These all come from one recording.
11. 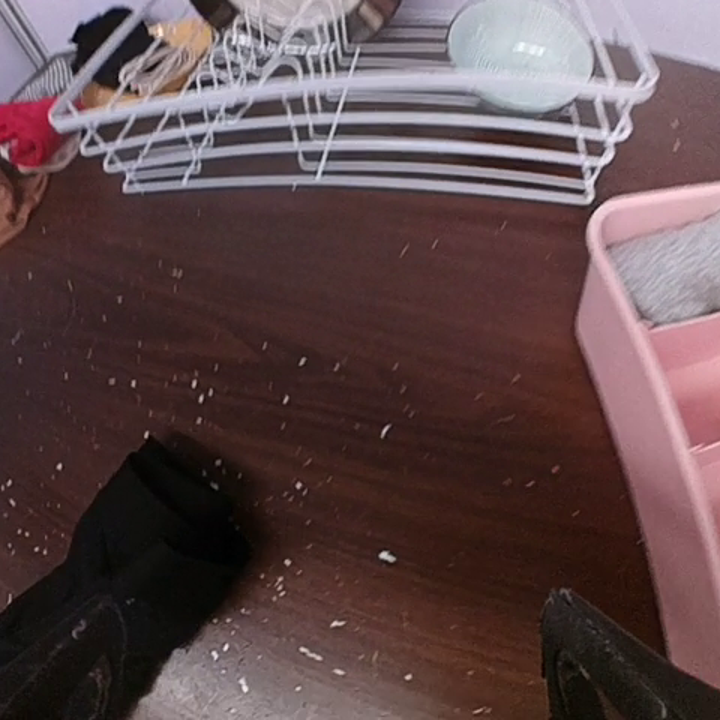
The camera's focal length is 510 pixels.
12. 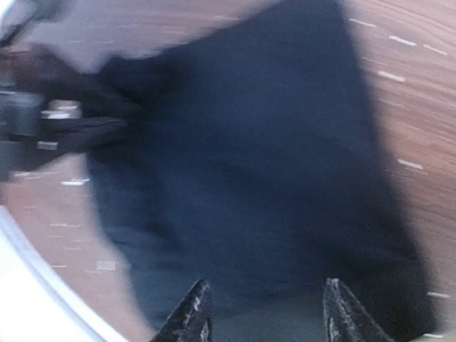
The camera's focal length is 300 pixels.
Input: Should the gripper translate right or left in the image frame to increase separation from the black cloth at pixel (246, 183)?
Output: Right
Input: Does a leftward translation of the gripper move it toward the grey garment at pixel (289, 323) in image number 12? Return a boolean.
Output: False
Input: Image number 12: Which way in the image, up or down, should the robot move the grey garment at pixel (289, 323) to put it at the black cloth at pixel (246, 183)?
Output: Up
